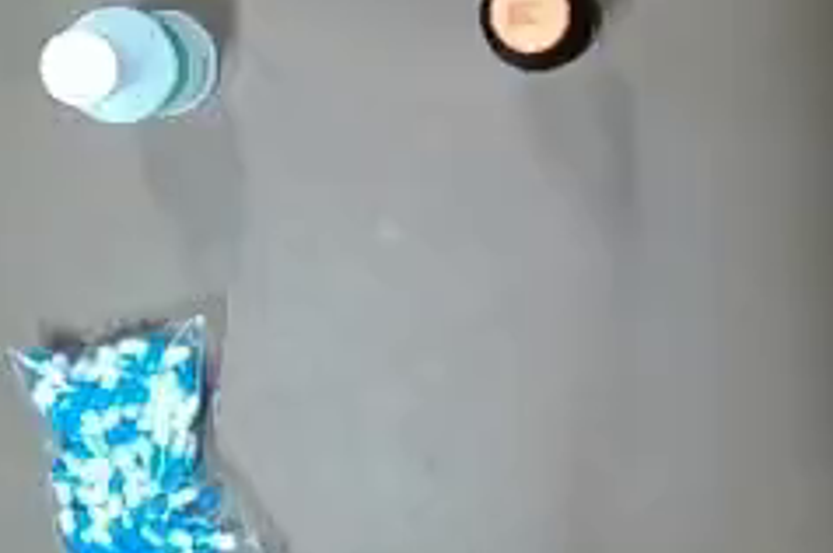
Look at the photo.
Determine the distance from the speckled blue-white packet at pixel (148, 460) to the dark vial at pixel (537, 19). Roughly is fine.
Somewhere around 284 millimeters.
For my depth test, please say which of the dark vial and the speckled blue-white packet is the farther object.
The speckled blue-white packet, it's more distant.
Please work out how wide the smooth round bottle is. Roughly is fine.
It measures about 48 millimeters.
